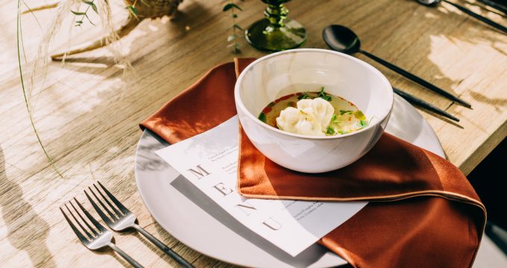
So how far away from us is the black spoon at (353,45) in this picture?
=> Approx. 701 mm.
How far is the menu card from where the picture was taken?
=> Approx. 489 mm.
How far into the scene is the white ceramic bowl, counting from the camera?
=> Approx. 581 mm.
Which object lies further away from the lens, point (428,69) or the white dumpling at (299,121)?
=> Point (428,69).
